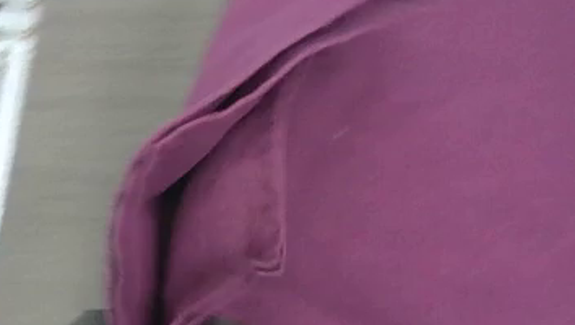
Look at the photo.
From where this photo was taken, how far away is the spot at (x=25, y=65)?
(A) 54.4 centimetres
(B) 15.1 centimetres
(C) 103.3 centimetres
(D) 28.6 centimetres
A
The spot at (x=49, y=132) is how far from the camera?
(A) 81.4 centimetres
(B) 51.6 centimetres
B
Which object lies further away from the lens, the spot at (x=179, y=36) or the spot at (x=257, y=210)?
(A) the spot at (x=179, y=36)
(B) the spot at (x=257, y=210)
A
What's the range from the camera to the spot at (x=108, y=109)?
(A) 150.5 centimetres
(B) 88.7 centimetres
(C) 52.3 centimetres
C
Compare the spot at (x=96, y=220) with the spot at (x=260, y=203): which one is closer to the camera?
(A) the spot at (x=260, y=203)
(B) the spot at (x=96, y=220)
A
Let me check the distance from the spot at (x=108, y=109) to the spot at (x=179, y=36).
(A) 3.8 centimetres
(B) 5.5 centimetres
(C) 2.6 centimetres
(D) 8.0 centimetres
D
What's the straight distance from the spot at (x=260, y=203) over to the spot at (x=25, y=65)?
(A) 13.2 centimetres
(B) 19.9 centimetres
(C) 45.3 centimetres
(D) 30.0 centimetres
C
